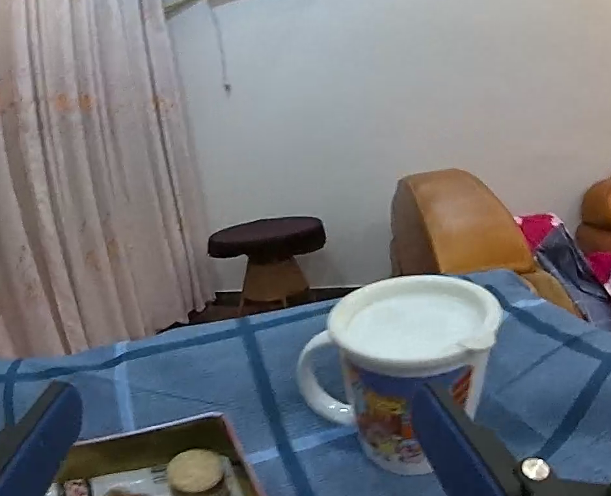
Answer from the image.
Input: Would the spot at pixel column 79, row 311 be farther from the viewpoint than the spot at pixel column 323, row 180? Yes or no?
Output: no
Input: Compared with the spot at pixel column 401, row 259, is the spot at pixel column 231, row 365 farther from the camera? Yes or no?
Output: no
Input: Tell me the distance from the viewpoint to the spot at pixel column 369, row 463.
Output: 0.23 m
